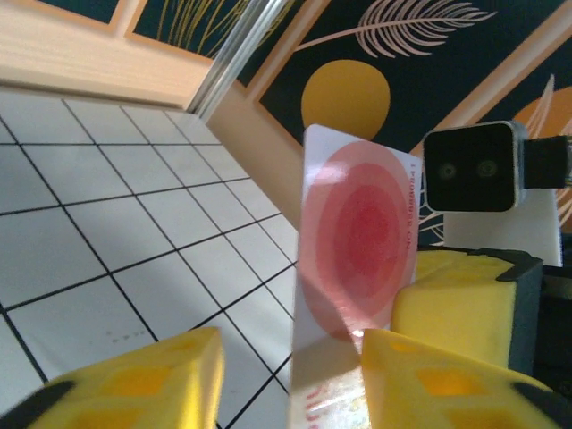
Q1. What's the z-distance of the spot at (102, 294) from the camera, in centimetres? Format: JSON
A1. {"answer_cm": 35.8}

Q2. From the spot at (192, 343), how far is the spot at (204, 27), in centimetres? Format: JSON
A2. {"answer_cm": 71.8}

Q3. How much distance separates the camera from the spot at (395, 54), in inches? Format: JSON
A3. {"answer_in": 25.0}

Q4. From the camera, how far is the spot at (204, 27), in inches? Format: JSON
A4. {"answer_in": 26.3}

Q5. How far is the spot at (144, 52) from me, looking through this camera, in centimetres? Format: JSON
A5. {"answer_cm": 61.5}

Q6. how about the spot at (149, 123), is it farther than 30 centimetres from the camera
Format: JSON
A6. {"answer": true}

